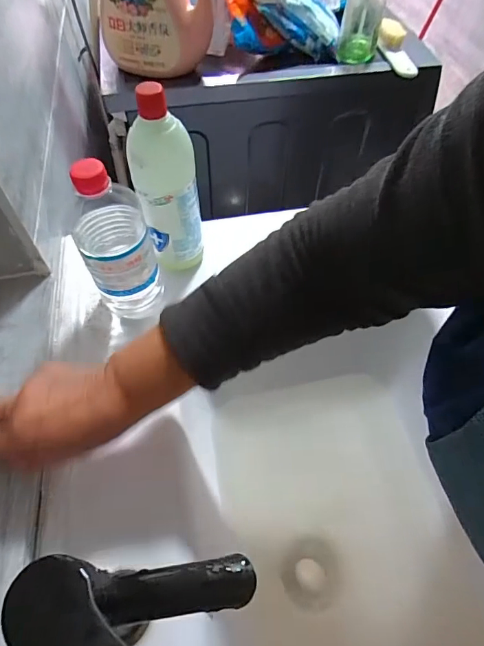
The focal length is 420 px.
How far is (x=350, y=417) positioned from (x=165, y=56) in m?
0.599

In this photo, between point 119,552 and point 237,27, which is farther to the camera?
point 237,27

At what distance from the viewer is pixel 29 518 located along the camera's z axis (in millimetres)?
324

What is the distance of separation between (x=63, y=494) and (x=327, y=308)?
28.2 centimetres

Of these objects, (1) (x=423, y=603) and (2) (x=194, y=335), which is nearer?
(2) (x=194, y=335)

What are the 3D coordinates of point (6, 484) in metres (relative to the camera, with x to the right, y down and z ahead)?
(-0.186, 0.126, 0.332)

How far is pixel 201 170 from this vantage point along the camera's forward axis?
0.813 metres

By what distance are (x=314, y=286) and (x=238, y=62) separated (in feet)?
1.941

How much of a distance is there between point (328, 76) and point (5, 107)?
0.510 meters

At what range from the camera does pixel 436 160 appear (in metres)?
0.221

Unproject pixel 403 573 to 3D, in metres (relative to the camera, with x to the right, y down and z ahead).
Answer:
(0.166, 0.256, 0.438)

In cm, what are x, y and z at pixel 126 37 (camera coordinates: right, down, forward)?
(-17.4, -43.3, 61.8)

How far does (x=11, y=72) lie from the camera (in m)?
0.429

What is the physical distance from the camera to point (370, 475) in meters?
0.491

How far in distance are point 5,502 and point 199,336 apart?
0.200 meters

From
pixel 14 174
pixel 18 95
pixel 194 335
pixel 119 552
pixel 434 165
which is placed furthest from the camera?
pixel 18 95

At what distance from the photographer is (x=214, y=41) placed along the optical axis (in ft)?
2.256

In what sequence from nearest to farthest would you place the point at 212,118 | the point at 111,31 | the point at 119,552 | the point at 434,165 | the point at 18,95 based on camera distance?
the point at 434,165
the point at 119,552
the point at 18,95
the point at 111,31
the point at 212,118

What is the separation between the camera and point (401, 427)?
0.502 meters

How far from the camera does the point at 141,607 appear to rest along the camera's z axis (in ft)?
0.814

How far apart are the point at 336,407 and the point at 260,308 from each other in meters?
0.263

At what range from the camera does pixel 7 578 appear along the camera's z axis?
304 mm

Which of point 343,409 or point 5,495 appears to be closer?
point 5,495
